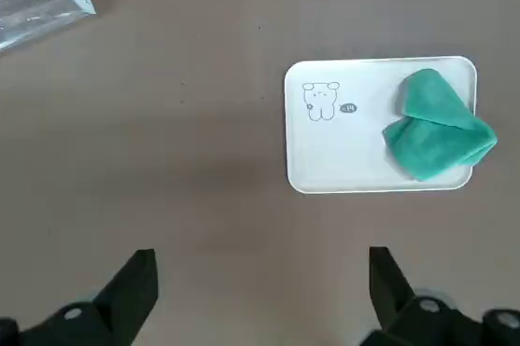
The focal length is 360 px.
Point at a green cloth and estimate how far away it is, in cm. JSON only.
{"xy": [440, 126], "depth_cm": 55.4}
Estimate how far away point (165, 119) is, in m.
0.602
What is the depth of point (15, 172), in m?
0.621
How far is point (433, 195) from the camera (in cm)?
61.0
